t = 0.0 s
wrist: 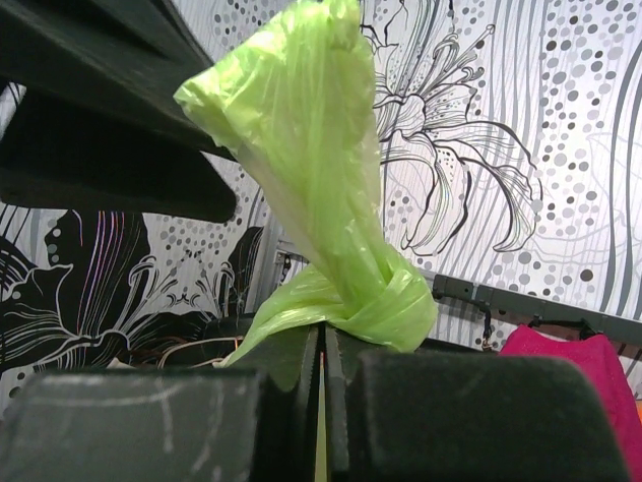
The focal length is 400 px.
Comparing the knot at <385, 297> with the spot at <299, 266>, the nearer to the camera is the knot at <385, 297>.
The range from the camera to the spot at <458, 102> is 0.662 metres.
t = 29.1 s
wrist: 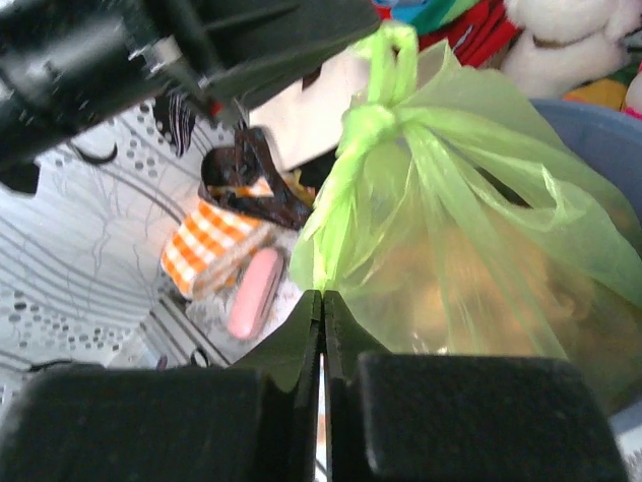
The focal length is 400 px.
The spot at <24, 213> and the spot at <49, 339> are 0.241 metres apart.
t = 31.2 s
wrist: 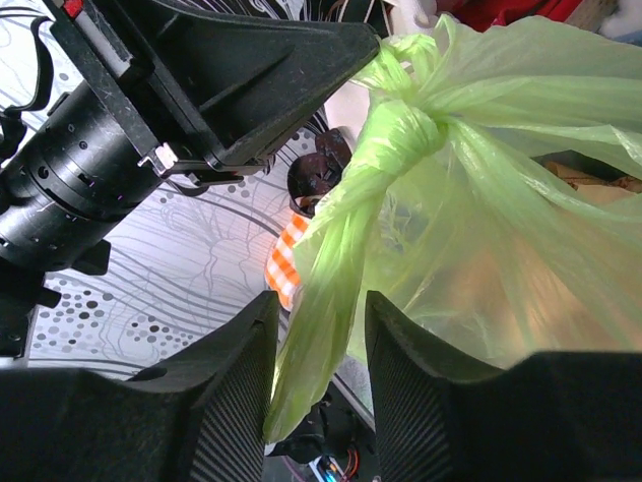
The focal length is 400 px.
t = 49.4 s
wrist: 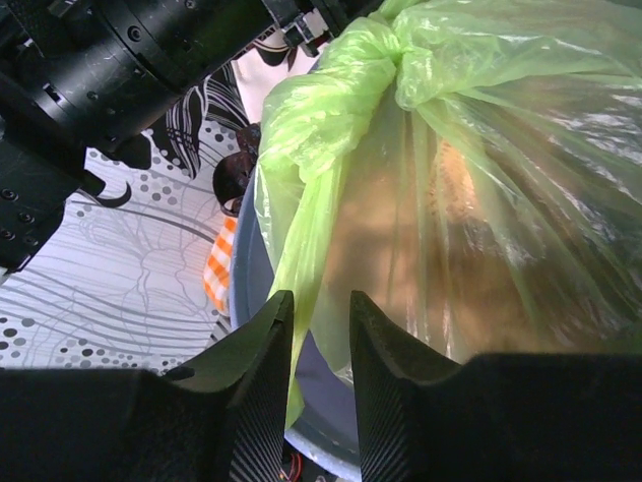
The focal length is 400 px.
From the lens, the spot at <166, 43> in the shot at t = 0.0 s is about 0.101 metres away.
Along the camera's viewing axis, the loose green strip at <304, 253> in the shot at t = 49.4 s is 0.148 metres out.
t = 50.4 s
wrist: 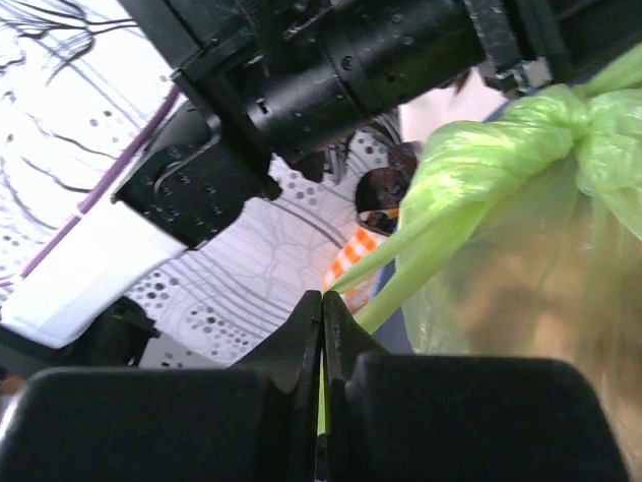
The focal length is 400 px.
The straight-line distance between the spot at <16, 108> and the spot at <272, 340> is 0.678 metres.
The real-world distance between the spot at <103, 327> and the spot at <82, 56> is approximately 0.430 metres.
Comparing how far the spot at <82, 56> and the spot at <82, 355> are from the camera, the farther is the spot at <82, 56>.
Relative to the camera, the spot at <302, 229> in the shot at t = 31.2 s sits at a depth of 0.725 metres.
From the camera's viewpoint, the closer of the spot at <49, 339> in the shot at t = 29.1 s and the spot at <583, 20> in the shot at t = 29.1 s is the spot at <583, 20> in the shot at t = 29.1 s.
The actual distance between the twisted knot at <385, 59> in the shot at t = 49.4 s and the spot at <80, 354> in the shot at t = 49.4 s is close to 0.740 metres.
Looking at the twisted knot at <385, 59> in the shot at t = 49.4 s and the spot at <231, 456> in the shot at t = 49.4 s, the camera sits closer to the spot at <231, 456> in the shot at t = 49.4 s.
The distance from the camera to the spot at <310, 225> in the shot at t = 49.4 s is 0.148 metres.
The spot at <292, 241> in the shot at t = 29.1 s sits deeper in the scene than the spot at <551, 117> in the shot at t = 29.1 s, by 0.422 metres.
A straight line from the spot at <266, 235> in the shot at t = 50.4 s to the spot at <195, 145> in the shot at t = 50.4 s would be 0.554 metres long.
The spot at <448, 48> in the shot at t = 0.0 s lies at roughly 0.682 metres from the camera.
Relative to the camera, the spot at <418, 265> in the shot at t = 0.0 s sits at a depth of 0.677 metres.
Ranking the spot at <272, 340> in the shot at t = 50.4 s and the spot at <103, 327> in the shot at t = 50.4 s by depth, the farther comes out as the spot at <103, 327> in the shot at t = 50.4 s.
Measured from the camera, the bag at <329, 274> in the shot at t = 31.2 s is 0.130 metres away.
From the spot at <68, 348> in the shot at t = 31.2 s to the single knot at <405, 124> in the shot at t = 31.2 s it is 0.740 metres.
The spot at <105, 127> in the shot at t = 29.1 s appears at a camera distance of 0.617 metres.
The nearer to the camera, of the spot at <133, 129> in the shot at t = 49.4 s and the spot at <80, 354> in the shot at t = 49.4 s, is the spot at <133, 129> in the shot at t = 49.4 s.
